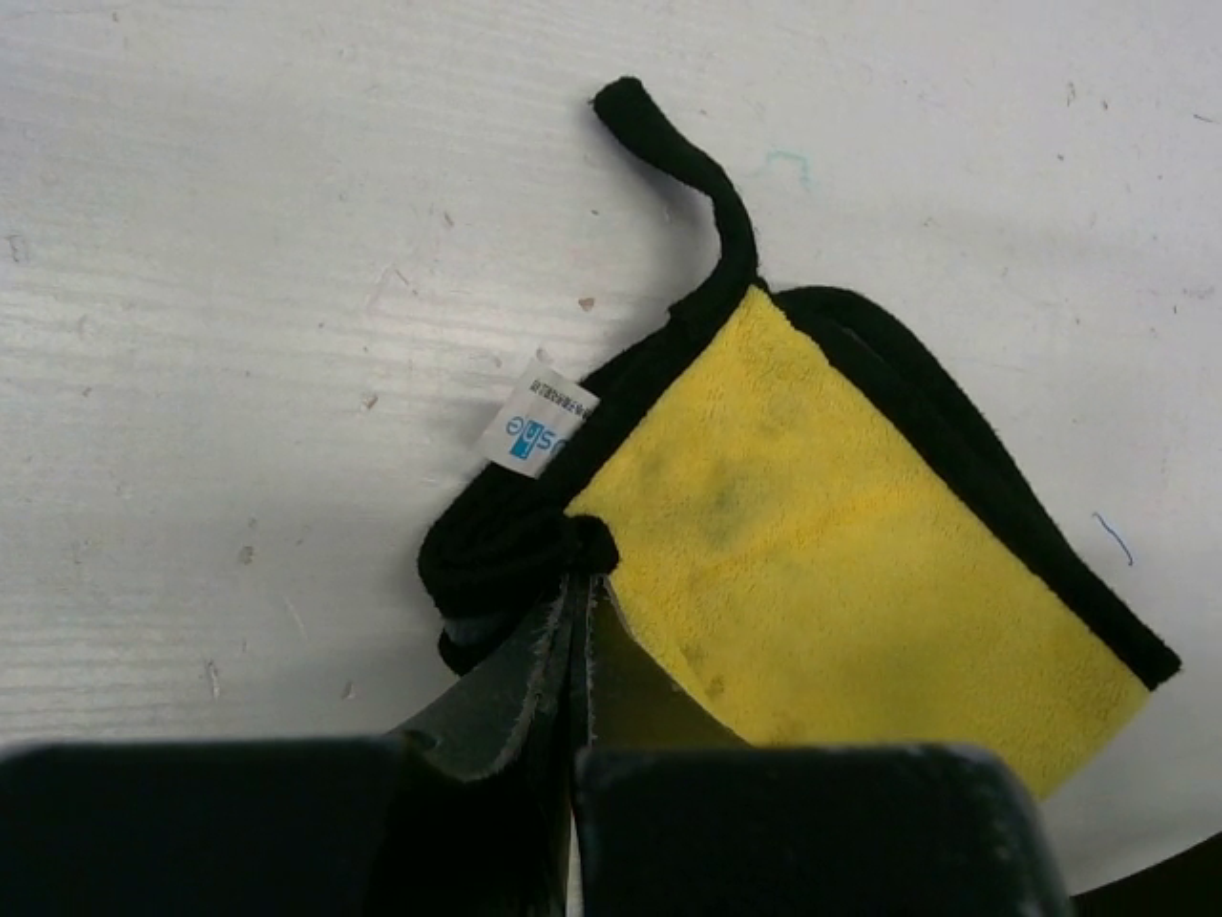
**Question:** The white label, length end to end?
**Answer:** roughly 21 millimetres

**Question:** Before I pick it up, is the white label wider than 30 millimetres? (Y/N)
**Answer:** N

